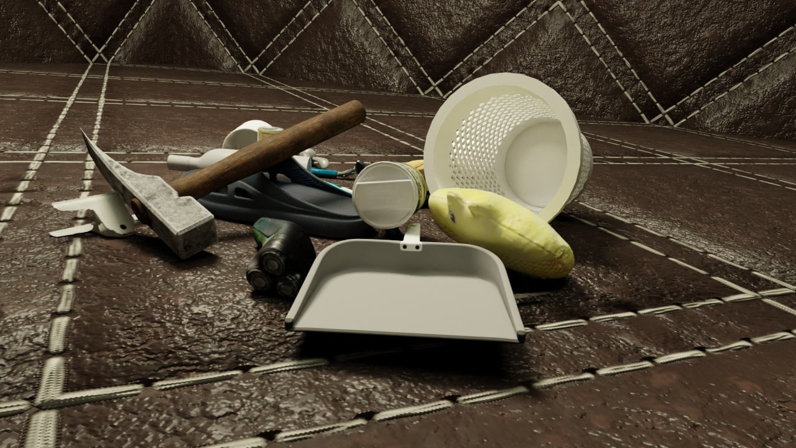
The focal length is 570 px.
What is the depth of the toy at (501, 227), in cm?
59.1
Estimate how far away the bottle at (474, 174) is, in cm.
98.6
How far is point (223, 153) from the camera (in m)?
0.776
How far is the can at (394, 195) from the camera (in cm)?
62.1
